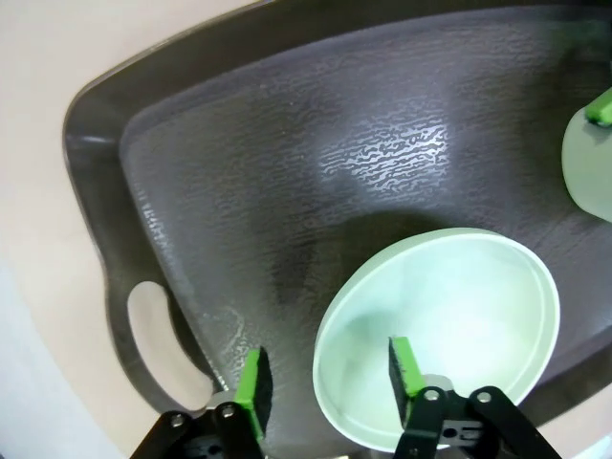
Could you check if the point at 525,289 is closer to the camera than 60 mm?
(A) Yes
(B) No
B
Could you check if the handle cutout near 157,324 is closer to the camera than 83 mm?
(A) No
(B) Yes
A
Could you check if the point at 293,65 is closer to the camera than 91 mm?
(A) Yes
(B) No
B
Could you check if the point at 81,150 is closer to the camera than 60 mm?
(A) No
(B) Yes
A
